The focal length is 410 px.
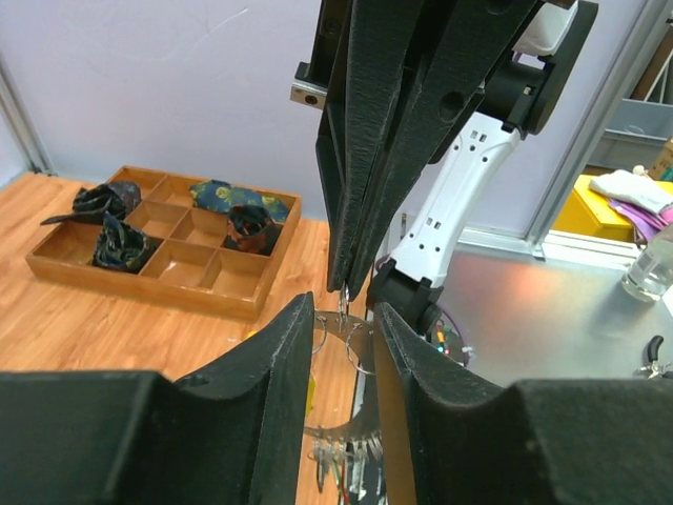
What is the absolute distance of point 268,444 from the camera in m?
0.067

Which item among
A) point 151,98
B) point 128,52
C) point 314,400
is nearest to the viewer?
point 314,400

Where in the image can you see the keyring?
[339,429]

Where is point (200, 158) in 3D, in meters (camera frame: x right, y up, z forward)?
(-0.278, 0.191, 0.799)

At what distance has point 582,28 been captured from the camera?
1.265 ft

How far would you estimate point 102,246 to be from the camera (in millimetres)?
597

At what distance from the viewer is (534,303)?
0.680 m

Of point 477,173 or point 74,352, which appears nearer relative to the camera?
point 477,173

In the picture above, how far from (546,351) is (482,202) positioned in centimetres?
29.6

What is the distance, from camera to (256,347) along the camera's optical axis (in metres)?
0.096

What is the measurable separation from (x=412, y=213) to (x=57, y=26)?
693 mm

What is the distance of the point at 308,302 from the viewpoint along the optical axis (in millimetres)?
138

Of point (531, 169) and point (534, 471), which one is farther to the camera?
point (531, 169)

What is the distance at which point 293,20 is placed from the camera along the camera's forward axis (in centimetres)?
61.4

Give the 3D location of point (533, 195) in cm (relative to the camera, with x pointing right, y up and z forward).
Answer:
(34.8, 11.1, 74.6)

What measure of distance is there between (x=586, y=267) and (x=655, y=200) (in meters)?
0.530

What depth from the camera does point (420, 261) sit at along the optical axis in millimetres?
474

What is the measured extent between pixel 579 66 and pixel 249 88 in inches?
20.34
